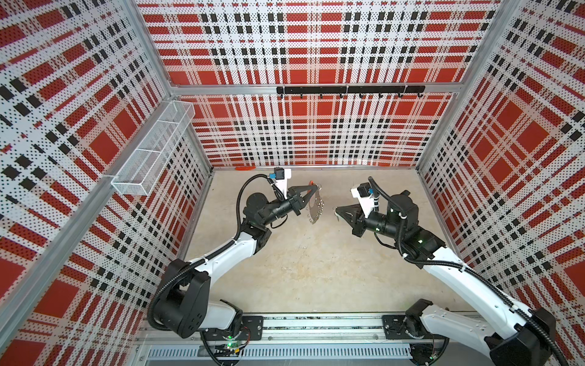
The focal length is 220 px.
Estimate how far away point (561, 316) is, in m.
0.585
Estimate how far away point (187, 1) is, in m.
0.722
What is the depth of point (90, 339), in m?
0.586
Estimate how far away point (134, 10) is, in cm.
71.8
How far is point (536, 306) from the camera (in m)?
0.652
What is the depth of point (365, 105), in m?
1.011
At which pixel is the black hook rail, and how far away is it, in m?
(300, 90), 0.909 m
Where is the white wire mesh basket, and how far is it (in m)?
(151, 156), 0.758 m
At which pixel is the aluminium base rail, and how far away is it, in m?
(296, 339), 0.738 m
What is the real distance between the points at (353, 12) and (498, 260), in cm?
97.7
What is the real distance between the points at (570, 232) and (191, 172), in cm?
138.2
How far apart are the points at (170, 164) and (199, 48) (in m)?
0.470
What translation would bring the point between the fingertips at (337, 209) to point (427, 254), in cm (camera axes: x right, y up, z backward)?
17.6, -8.5, 19.4
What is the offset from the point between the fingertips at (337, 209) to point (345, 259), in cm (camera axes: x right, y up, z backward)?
6.4, -22.0, -20.7
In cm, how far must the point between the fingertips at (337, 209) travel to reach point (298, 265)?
33.2
